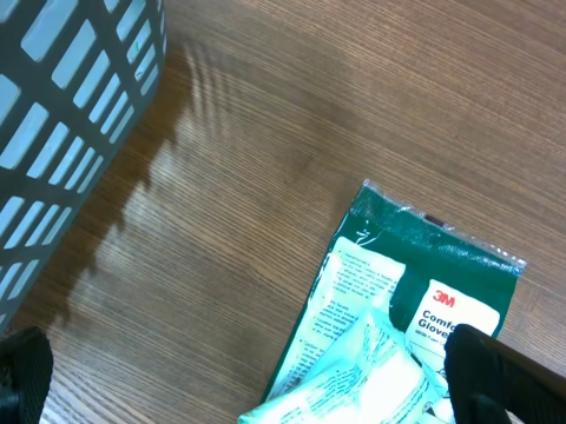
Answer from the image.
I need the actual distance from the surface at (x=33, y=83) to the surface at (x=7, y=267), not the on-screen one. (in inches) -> 4.1
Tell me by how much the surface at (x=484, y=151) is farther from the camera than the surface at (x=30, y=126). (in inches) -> 7.0
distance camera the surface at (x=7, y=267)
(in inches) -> 7.0
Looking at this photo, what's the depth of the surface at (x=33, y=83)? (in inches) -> 4.8
